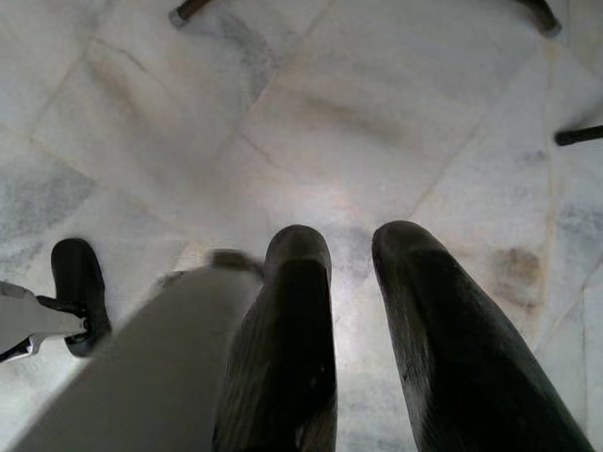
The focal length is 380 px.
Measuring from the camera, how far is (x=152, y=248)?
24.12 inches

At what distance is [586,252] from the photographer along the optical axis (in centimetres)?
66.6

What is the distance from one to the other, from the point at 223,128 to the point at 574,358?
72.6 centimetres

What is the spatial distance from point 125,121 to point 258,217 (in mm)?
261

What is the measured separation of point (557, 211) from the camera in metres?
0.659

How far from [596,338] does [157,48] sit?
897 millimetres

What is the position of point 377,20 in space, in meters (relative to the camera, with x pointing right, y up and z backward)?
(0.123, 0.330, -0.619)

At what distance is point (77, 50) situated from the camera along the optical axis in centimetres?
60.0

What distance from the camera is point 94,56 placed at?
602 millimetres

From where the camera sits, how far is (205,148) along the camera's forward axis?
0.615 m

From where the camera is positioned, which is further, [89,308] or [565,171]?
[565,171]

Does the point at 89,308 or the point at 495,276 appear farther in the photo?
the point at 495,276

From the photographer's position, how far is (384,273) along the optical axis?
0.288 ft

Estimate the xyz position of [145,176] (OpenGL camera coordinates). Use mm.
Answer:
(-251, 73, -611)

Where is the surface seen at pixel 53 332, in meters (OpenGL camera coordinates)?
(-0.312, -0.139, -0.477)

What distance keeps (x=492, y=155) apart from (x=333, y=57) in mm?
315

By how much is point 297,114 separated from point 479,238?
0.373 m

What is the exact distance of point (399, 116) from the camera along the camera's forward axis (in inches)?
24.88

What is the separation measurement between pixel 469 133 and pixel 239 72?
0.395 m

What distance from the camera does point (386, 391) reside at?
0.642 metres
